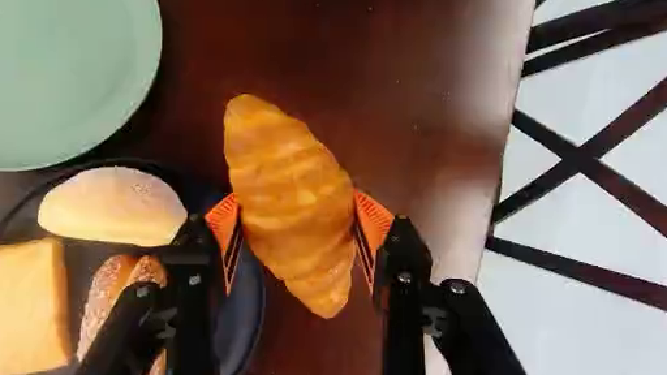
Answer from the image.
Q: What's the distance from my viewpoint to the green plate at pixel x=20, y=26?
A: Roughly 30.9 centimeters from the viewpoint.
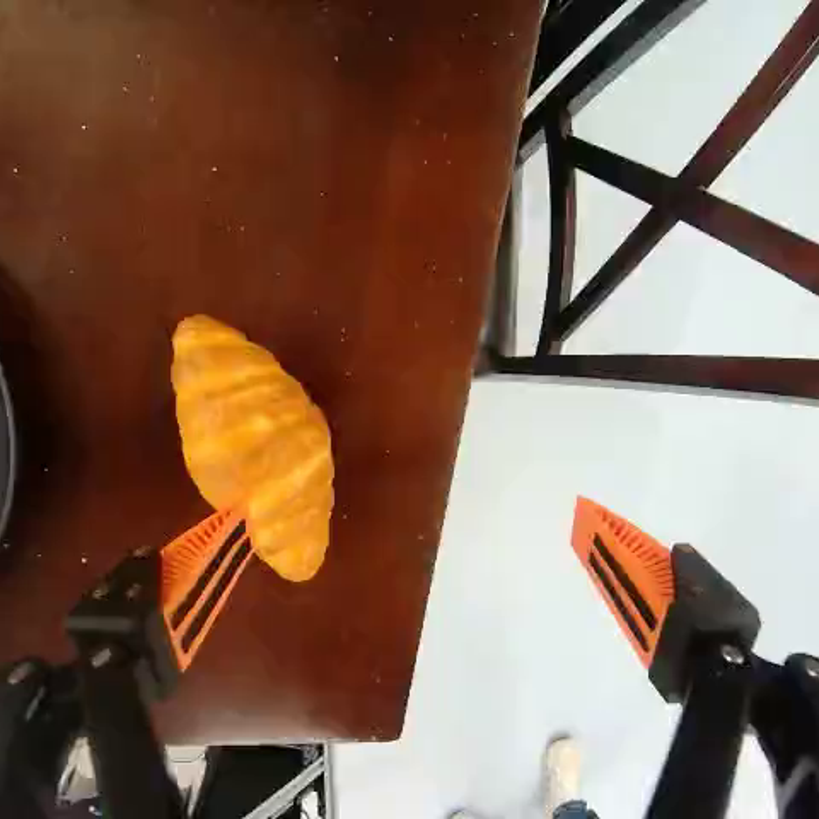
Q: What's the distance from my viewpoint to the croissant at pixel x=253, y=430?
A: Roughly 18.6 centimeters from the viewpoint.
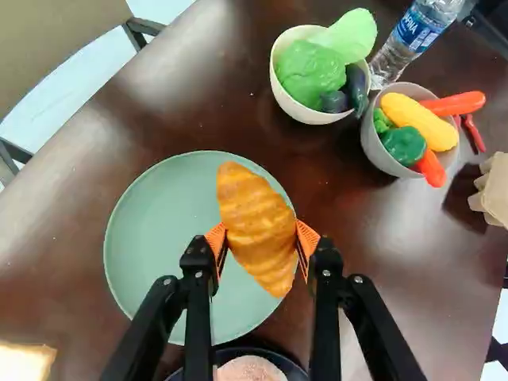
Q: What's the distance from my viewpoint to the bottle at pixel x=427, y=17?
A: Roughly 25.9 centimeters from the viewpoint.
